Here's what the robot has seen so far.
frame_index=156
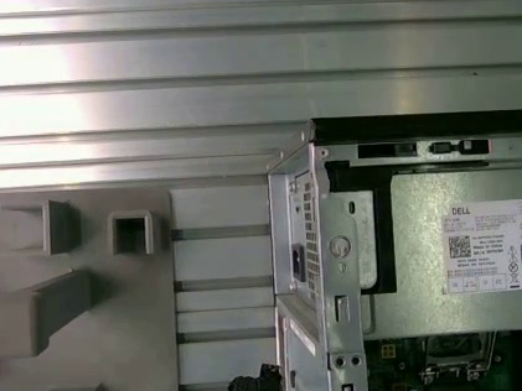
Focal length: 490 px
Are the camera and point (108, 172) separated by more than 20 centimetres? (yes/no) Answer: Yes
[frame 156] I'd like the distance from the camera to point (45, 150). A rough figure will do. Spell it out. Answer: Thirty-seven centimetres
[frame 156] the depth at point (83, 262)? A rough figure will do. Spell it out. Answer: Thirty-six centimetres
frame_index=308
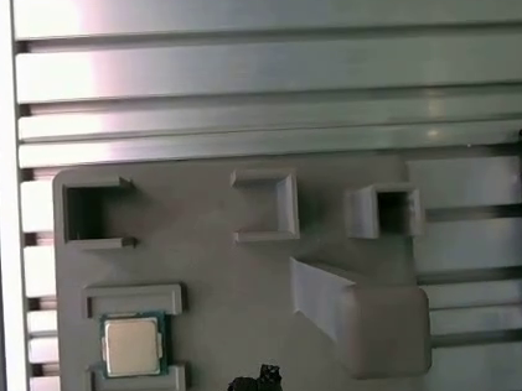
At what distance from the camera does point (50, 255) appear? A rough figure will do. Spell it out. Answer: Twenty-nine centimetres
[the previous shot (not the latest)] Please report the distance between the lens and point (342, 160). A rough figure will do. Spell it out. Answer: Twenty-two centimetres
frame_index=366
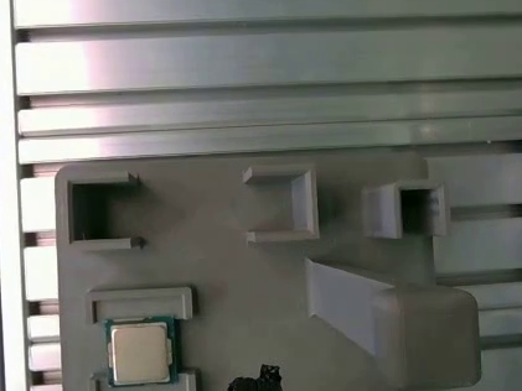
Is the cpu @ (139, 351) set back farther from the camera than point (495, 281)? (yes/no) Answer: No
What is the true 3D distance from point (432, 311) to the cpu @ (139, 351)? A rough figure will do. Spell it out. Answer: Seventeen centimetres
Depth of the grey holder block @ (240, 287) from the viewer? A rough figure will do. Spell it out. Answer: Twenty-eight centimetres
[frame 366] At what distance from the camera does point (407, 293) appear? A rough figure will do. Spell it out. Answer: Fifteen centimetres
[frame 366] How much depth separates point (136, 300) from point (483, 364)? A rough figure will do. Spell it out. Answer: Four centimetres
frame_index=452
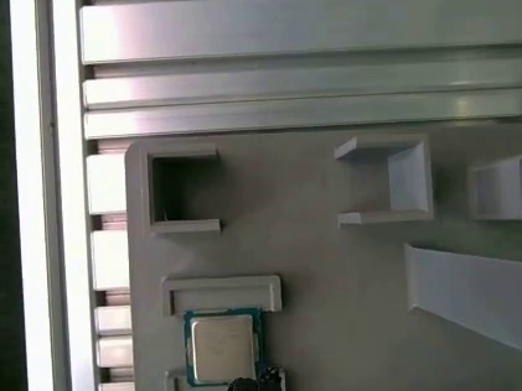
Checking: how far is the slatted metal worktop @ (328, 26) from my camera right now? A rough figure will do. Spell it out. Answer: Twenty-seven centimetres
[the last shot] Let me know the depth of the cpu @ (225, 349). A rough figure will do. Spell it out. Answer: Twenty-three centimetres
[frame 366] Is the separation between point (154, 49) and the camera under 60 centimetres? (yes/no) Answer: Yes
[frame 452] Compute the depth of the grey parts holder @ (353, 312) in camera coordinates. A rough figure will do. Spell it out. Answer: Twenty-five centimetres
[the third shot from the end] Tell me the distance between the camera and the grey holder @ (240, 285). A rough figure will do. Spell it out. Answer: Thirty centimetres
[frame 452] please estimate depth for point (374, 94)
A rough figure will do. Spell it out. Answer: Twenty-seven centimetres
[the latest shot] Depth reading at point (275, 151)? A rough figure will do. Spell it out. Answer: Twenty-six centimetres
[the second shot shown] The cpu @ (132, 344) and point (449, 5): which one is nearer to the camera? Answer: The cpu @ (132, 344)
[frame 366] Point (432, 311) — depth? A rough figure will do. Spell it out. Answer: Fifteen centimetres
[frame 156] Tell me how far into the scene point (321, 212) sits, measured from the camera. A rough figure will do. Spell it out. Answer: Twenty-two centimetres
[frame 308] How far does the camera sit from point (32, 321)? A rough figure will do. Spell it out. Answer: Twenty-nine centimetres
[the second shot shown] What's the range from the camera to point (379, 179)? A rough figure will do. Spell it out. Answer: Thirty-one centimetres
